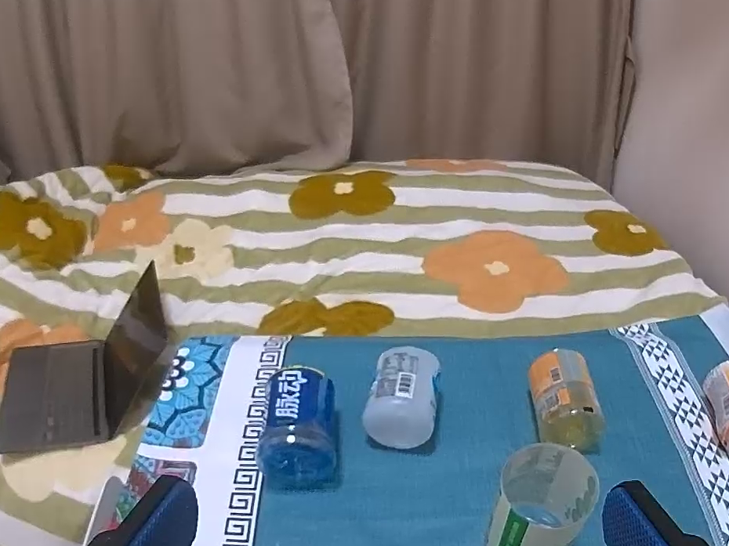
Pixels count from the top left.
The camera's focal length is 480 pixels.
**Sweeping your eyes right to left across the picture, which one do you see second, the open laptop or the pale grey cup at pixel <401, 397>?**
the open laptop

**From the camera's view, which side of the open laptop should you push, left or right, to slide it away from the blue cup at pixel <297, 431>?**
right

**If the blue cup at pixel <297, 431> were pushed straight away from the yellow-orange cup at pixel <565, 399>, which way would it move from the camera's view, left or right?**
left

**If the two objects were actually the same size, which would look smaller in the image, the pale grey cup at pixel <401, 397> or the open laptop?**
the open laptop

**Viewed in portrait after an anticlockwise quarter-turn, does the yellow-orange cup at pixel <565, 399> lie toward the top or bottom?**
top

